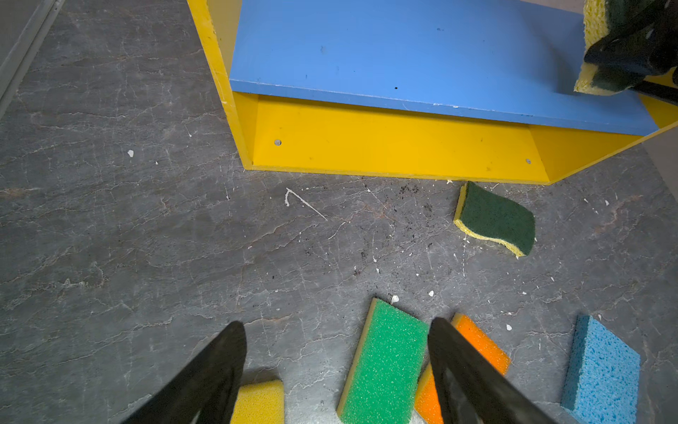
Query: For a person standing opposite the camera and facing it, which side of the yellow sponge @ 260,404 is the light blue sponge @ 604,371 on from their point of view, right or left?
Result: Left.
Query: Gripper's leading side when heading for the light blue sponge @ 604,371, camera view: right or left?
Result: Right.
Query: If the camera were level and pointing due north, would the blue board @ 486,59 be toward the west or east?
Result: East.
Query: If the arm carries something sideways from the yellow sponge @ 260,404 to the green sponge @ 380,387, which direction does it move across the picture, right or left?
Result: Right.
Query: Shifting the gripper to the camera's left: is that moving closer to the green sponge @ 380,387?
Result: No.
